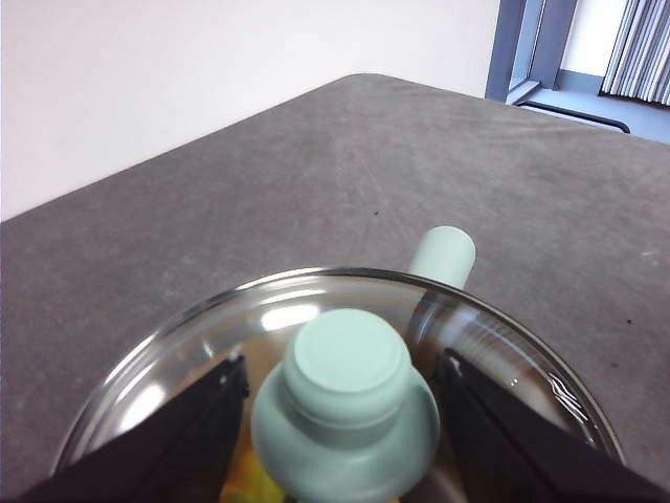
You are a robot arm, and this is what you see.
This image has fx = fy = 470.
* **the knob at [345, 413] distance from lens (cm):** 9.1
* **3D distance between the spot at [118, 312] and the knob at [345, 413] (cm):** 34.4
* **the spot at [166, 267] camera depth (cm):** 42.9
